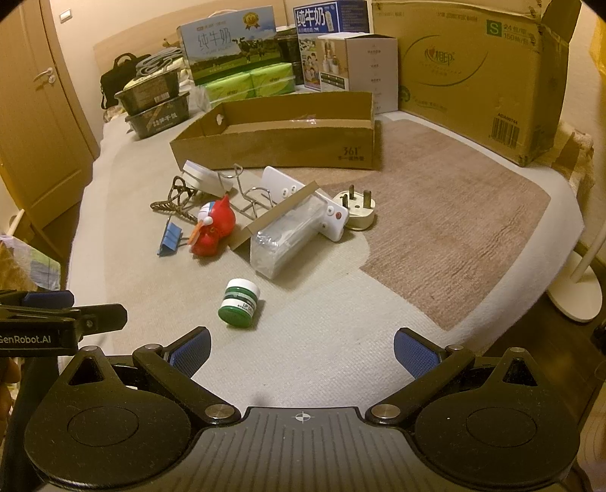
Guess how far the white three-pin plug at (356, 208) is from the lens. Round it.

31 centimetres

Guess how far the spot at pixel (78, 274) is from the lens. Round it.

32 centimetres

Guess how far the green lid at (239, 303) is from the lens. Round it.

23 centimetres

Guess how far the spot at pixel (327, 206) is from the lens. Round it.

28 centimetres

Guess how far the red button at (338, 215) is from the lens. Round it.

29 centimetres

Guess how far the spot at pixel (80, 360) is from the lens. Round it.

6 centimetres

